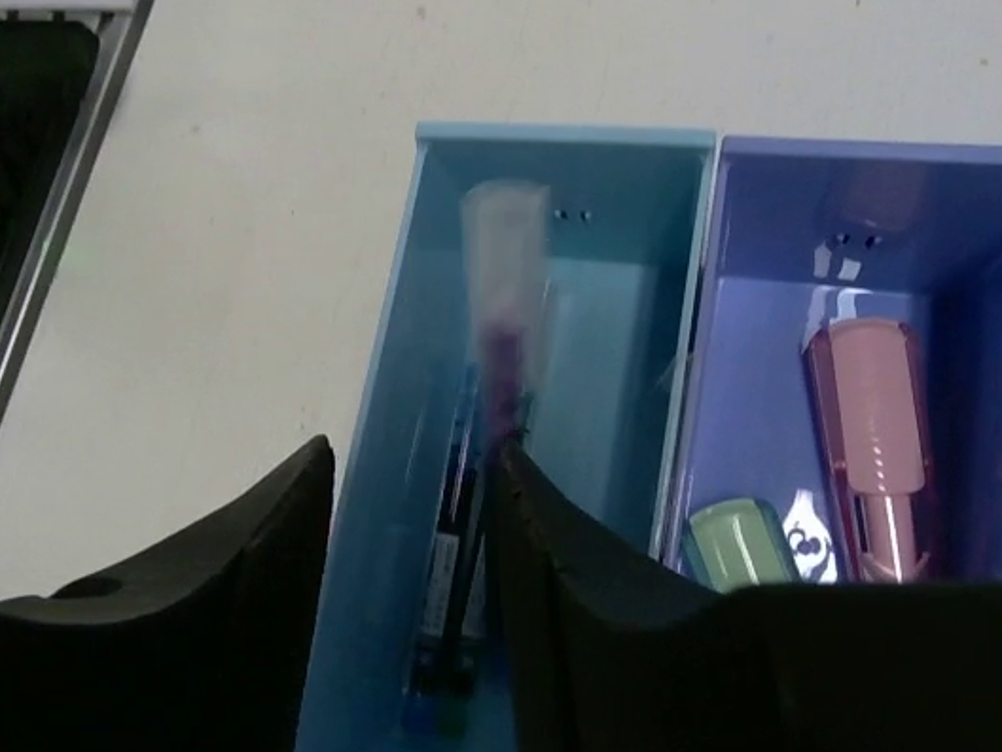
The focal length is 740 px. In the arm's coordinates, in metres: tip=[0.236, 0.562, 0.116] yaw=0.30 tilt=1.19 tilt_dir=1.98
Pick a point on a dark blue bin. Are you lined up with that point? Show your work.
Dark blue bin: at (879, 154)
Going straight down, the gripper lands at: (481, 497)
Offset right in the image: about 0.098 m
Offset up in the image: about 0.064 m
Image right, in the arm's axes = (cos(yaw), sin(yaw)) = (cos(0.30), sin(0.30)) = (0.955, 0.296)
Image up, in the arm's axes = (-sin(yaw), cos(yaw)) = (-0.296, 0.955)
Move = offset right * image right + offset up * image up = 0.098 * (0.955, 0.296) + 0.064 * (-0.296, 0.955) = (0.075, 0.090) m
Target = tip + move = (0.236, 0.562) + (0.075, 0.090) = (0.311, 0.652) m
Length of the move = sqrt(0.075^2 + 0.090^2) = 0.117 m
Lined up (within 0.02 m)? 0.117 >= 0.02, so no
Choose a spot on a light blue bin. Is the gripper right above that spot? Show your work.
Light blue bin: at (567, 139)
Going straight down, the gripper lands at: (481, 497)
Offset right in the image: about 0.032 m
Offset up in the image: about 0.078 m
Image right, in the arm's axes = (cos(yaw), sin(yaw)) = (cos(0.30), sin(0.30)) = (0.955, 0.296)
Image up, in the arm's axes = (-sin(yaw), cos(yaw)) = (-0.296, 0.955)
Move = offset right * image right + offset up * image up = 0.032 * (0.955, 0.296) + 0.078 * (-0.296, 0.955) = (0.007, 0.084) m
Target = tip + move = (0.236, 0.562) + (0.007, 0.084) = (0.243, 0.646) m
Length of the move = sqrt(0.007^2 + 0.084^2) = 0.084 m
Lined up (within 0.02 m)? 0.084 >= 0.02, so no
